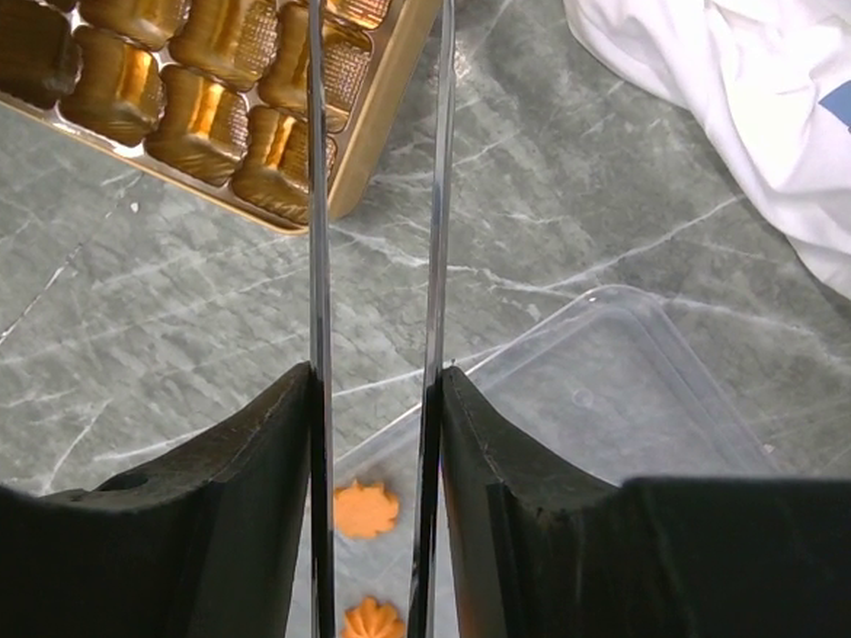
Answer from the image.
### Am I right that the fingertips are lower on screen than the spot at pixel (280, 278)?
yes

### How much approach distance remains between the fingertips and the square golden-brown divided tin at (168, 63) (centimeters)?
16.4

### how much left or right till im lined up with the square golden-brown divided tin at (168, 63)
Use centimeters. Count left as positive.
+9.8

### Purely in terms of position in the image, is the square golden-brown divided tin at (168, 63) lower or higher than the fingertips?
higher

